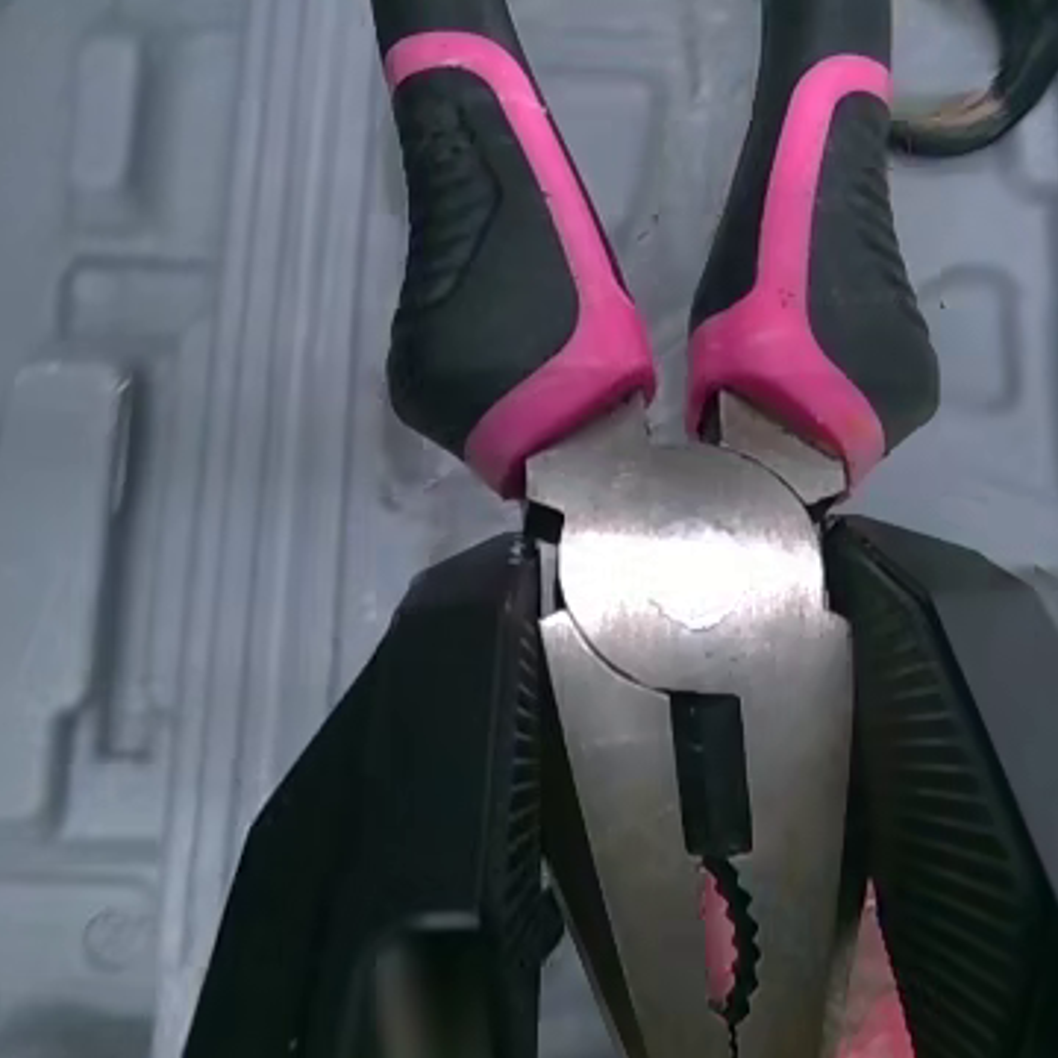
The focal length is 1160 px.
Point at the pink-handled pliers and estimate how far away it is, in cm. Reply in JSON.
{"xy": [697, 653], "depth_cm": 8.4}
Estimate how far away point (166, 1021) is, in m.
0.145
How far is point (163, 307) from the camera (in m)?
0.170
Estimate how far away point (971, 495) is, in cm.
17.1
